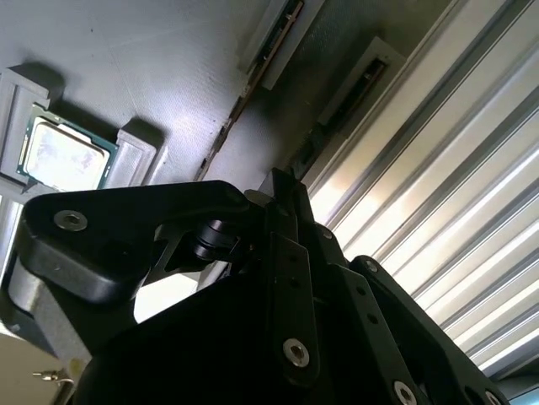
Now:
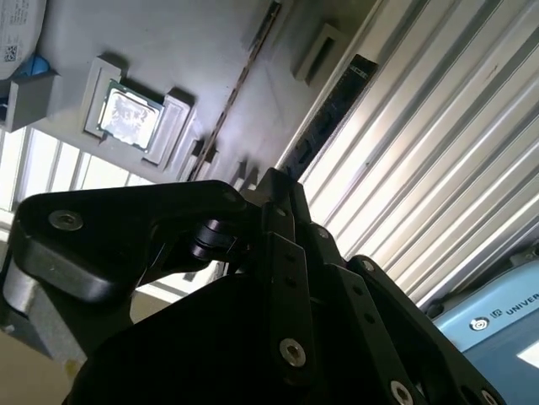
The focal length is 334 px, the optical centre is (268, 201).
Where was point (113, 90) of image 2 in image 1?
[38, 120]
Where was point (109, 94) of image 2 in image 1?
[32, 125]
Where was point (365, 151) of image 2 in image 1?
[403, 214]
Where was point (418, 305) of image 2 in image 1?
hidden
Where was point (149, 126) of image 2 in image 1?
[95, 174]
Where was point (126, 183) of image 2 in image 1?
hidden
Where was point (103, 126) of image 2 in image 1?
[26, 170]
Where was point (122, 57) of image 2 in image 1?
[55, 70]
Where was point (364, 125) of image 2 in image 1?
[406, 180]
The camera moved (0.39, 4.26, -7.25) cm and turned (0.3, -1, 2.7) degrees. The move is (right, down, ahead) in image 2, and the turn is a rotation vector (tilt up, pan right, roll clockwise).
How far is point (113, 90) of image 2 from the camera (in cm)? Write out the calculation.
In image 1: (38, 120)
Lens distortion: small
With the camera's turn undone = (38, 120) rotated by (-0.3, 1, -2.7) degrees = (43, 133)
Disparity in x = 43 - 113 = -70 px
Pixels from centre = 43 - 268 = -225 px
Depth = (focal length × move right - pixels from centre × move ahead) / disparity = (334 × 0.39 - (-225) × (-7.25)) / (-70) = (130.26 - 1631.25) / (-70) = -1500.99 / (-70) = 21.4 cm
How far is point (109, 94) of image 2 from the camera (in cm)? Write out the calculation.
In image 1: (32, 125)
Lens distortion: small
With the camera's turn undone = (32, 125) rotated by (-0.3, 1, -2.7) degrees = (38, 139)
Disparity in x = 38 - 109 = -71 px
Pixels from centre = 38 - 268 = -230 px
Depth = (focal length × move right - pixels from centre × move ahead) / disparity = (334 × 0.39 - (-230) × (-7.25)) / (-71) = (130.26 - 1667.5) / (-71) = -1537.24 / (-71) = 21.7 cm
